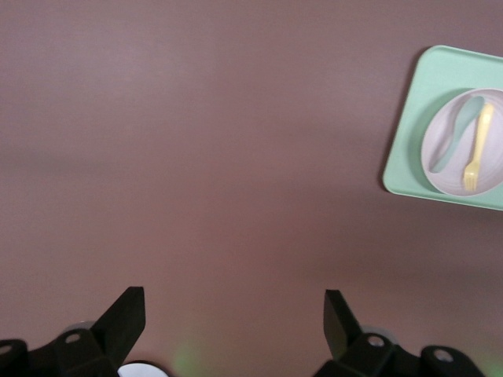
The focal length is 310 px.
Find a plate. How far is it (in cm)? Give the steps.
Pixel: (448, 181)
Endpoints: (462, 93), (462, 196)
Size in the image = 196 - 93 = 103 px
Actual size ≈ 19.1 cm
Distance = focal length × actual size / size in the image = 310 × 19.1 / 103 = 57.5 cm
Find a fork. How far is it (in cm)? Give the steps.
Pixel: (470, 177)
Endpoints: (467, 190), (487, 103)
Size in the image = √((487 - 467)² + (190 - 103)²) = 89 px
Actual size ≈ 16.0 cm
Distance = focal length × actual size / size in the image = 310 × 16.0 / 89 = 55.7 cm
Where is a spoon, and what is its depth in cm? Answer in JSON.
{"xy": [470, 110], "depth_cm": 52.7}
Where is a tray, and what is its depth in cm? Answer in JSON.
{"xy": [448, 71], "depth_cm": 52.6}
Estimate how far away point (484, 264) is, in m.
0.650
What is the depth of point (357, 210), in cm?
60.0
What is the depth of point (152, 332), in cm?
66.1
